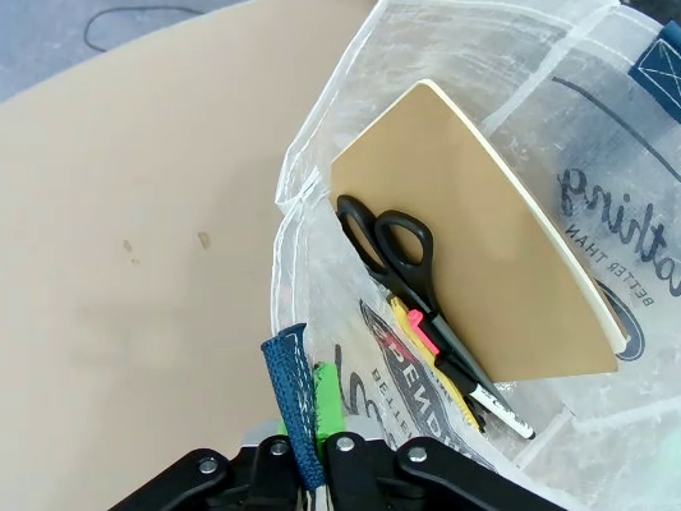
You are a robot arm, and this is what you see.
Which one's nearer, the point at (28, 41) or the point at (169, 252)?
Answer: The point at (169, 252).
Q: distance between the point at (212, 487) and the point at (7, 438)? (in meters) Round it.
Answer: 0.31 m.
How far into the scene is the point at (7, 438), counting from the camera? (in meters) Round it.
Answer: 0.28 m.
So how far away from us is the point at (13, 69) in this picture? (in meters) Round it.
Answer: 1.18 m.
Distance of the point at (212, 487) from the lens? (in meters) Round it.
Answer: 0.09 m.
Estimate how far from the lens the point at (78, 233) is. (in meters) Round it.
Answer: 0.32 m.
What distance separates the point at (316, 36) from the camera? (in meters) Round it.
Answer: 0.38 m.
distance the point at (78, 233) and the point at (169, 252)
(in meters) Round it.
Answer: 0.08 m.
